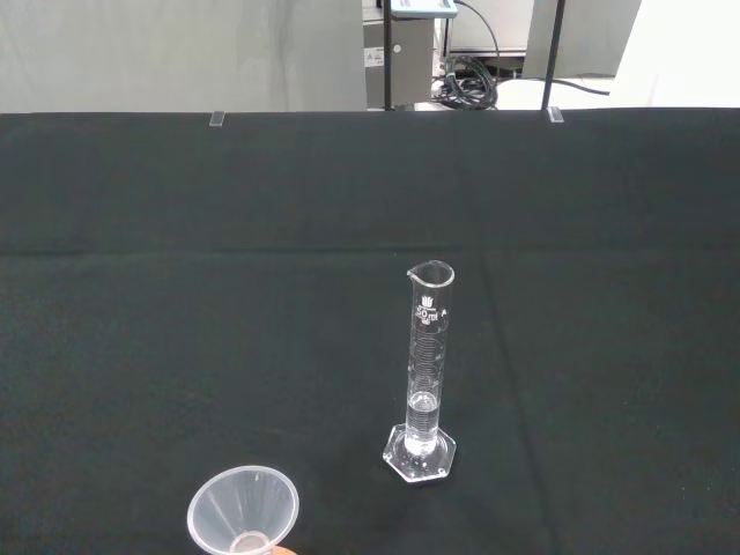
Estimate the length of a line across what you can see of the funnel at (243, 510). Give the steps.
Actual size ≈ 6.3 cm
Endpoints: (187, 510), (297, 510)
Size in pixels = 297 - 187 = 110 px
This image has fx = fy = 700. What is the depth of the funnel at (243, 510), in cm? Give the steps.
Depth = focal length * actual size / size in pixels = 700 * 6.3 / 110 = 40.1 cm
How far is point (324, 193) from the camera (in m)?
0.891
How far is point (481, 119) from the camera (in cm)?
104.4
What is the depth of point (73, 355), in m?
0.678
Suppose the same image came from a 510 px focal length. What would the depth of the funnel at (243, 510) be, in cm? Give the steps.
Depth = focal length * actual size / size in pixels = 510 * 6.3 / 110 = 29.2 cm
